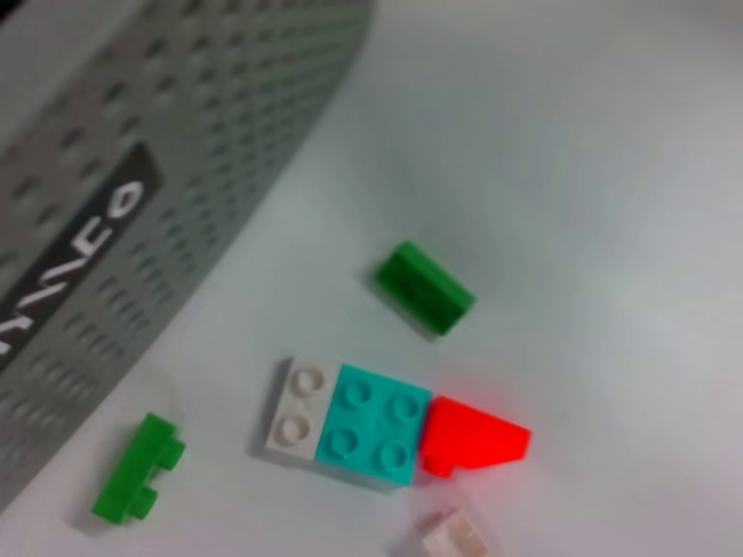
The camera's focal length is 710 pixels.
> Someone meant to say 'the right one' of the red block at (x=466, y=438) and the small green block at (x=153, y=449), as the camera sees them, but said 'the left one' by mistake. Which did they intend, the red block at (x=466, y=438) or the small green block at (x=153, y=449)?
the red block
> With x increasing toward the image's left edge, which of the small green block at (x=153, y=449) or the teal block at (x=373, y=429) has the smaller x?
the teal block
